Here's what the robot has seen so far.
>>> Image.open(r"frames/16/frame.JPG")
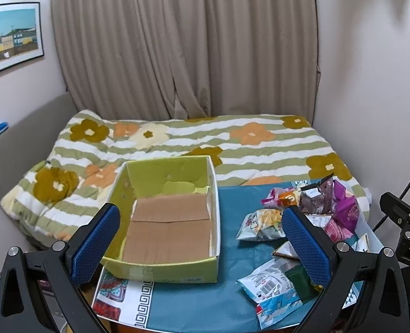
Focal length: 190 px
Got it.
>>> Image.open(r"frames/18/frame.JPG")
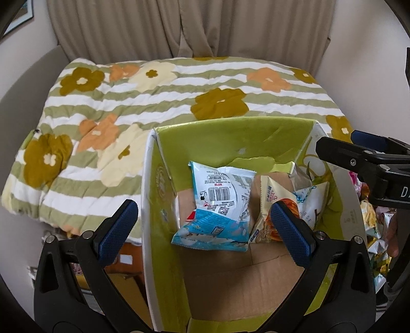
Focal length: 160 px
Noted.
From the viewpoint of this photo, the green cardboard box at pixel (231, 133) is twenty-two centimetres away.
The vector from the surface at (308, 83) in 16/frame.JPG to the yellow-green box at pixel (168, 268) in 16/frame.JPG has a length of one hundred seventy-four centimetres.
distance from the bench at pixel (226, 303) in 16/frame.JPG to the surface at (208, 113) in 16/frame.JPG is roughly one hundred fifty centimetres
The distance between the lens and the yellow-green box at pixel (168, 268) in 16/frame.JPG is thirty-three centimetres.
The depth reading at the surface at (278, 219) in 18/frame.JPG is nine centimetres.
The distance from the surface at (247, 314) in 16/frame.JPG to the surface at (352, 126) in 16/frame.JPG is one hundred thirty-one centimetres.
